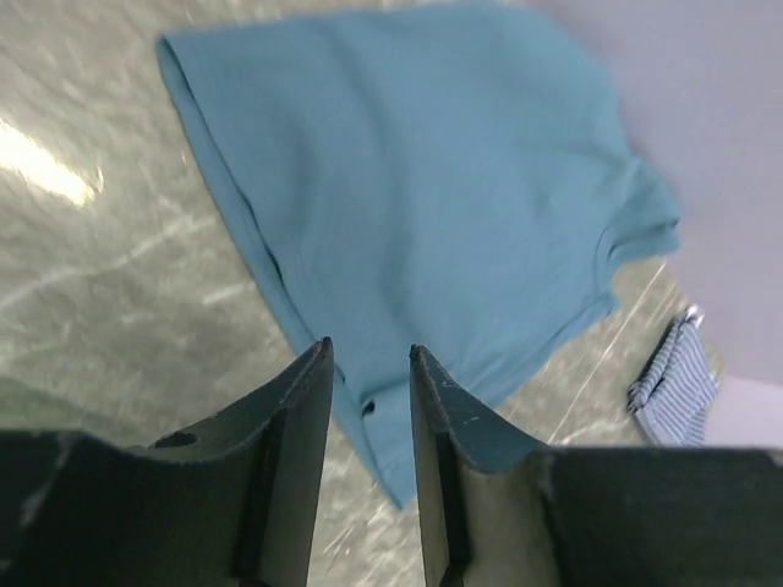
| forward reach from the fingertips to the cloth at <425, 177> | 0.222 m |
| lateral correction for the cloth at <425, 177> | Right |
